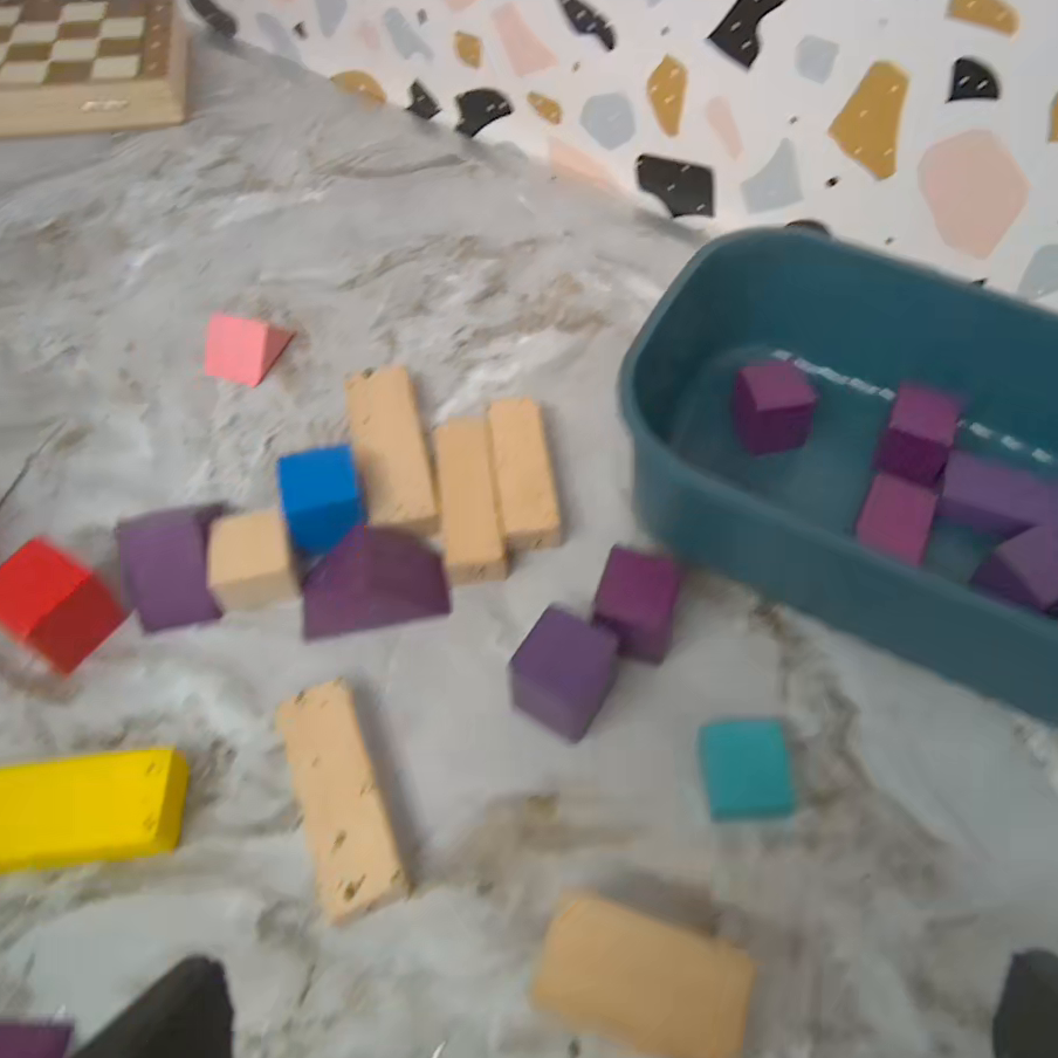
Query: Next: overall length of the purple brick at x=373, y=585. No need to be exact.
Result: Physically, the purple brick at x=373, y=585 is about 2 in in length.
